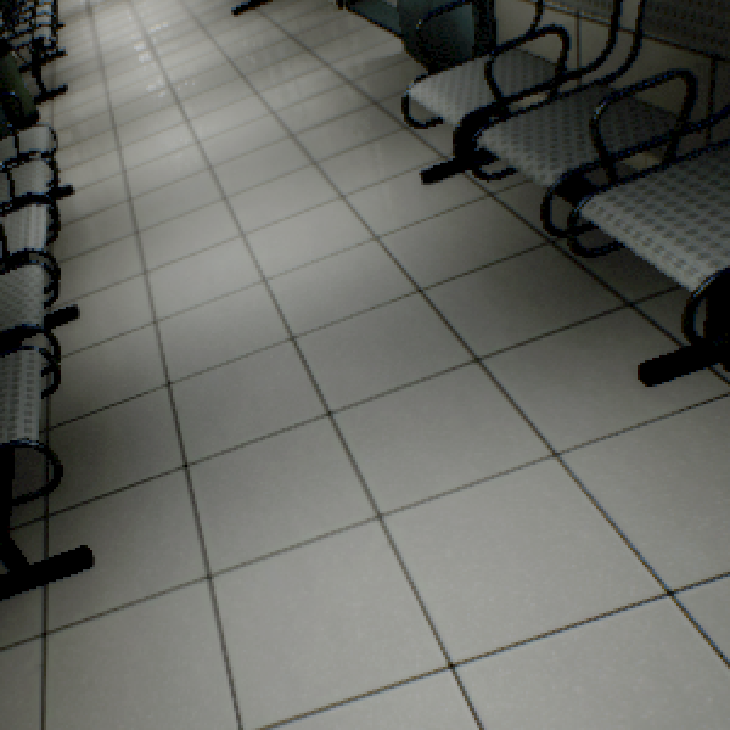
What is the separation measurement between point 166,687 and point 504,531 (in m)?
0.94

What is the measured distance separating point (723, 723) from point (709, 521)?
0.51 metres

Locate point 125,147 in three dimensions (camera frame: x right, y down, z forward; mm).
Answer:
(-1658, -1469, 5255)

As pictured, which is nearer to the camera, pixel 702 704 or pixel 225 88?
pixel 702 704

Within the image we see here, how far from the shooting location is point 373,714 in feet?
5.56

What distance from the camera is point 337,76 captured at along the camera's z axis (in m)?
5.26

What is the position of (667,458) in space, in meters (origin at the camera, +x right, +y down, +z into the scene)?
(0.74, 0.25, 2.16)

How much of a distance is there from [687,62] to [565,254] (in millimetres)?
691

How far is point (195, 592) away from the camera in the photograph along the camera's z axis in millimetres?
2050

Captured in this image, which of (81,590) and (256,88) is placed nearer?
(81,590)

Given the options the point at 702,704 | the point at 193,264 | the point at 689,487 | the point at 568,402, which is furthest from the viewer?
the point at 193,264

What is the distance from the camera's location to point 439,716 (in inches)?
65.9

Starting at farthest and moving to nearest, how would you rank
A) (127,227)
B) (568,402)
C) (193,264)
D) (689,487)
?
(127,227) > (193,264) > (568,402) > (689,487)

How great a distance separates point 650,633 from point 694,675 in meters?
0.12

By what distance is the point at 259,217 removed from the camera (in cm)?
387

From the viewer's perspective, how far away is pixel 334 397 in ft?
8.61

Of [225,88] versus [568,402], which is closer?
[568,402]

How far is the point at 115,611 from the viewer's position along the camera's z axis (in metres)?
2.04

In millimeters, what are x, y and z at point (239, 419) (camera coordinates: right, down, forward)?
(-440, 194, 2627)

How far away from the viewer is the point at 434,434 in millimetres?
2392

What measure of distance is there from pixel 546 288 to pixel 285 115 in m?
2.65

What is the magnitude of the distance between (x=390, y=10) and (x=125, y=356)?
3.97 meters

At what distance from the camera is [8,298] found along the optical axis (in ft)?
8.89
